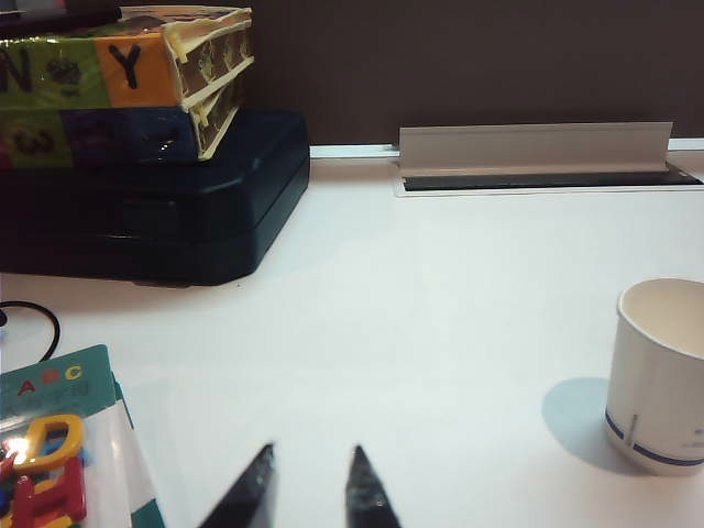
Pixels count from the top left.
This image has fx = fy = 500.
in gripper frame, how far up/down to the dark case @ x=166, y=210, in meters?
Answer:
Down by 0.076 m.
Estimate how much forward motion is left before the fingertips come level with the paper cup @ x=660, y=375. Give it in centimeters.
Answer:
11.6 cm.
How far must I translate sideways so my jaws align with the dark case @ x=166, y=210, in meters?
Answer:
Left by 0.149 m.
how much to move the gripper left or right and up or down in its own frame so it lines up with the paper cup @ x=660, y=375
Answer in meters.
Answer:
Right by 0.147 m, down by 0.079 m.
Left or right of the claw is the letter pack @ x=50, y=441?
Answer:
Left.
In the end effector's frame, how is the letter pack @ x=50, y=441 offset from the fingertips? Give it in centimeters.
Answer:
Left by 14.2 cm, down by 11.3 cm, forward by 10.5 cm.
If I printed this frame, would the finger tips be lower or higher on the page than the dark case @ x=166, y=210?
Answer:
Lower.
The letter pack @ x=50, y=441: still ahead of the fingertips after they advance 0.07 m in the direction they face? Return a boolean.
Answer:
True
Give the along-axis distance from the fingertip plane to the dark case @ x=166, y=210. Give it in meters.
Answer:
0.304 m.
